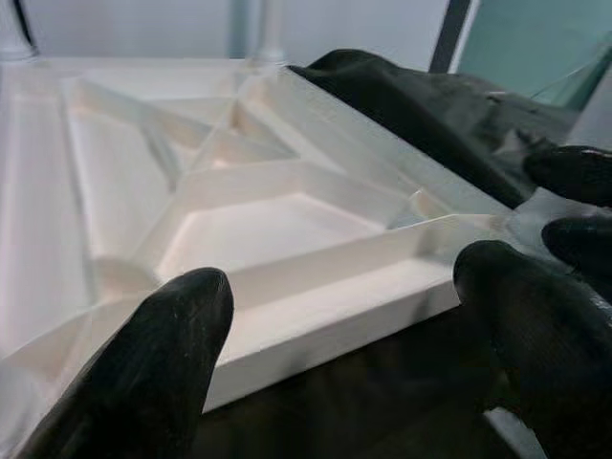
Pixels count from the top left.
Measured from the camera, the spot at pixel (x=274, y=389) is 0.195 m away.
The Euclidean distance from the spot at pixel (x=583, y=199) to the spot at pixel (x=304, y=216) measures 0.179 m.
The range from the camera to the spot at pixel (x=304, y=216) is 0.302 m.
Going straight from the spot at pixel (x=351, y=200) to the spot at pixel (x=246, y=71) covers 0.294 m.
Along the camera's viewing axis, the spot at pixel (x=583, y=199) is 0.214 m out.
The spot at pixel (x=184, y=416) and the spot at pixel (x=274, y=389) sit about 0.135 m from each other.
